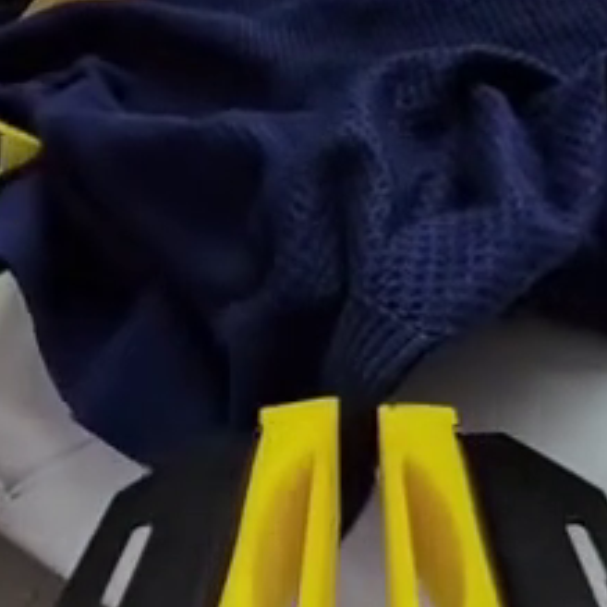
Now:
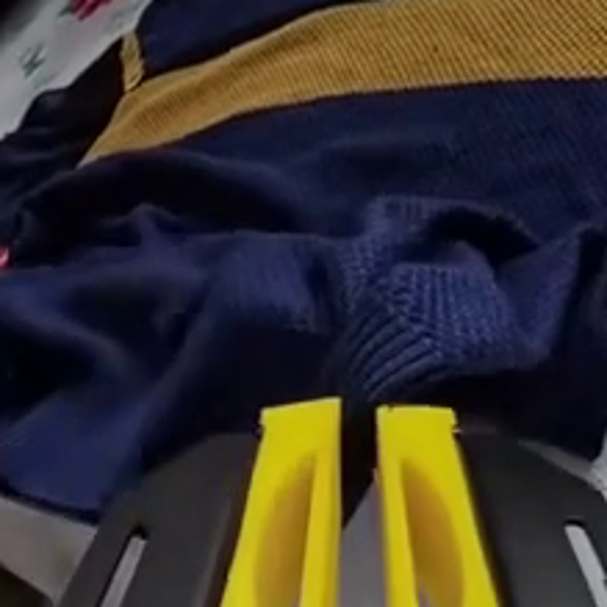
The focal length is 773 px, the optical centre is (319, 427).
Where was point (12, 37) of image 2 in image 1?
out of view
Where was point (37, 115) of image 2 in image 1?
out of view
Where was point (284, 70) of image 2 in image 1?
out of view
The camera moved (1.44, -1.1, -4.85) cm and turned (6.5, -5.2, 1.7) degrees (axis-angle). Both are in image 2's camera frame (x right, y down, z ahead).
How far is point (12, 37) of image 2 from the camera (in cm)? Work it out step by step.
Match in image 1: out of view, so can't triangulate
Depth by eye ≈ 81.0 cm
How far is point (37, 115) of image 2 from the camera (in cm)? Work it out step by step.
Match in image 1: out of view, so can't triangulate
Depth by eye ≈ 60.5 cm
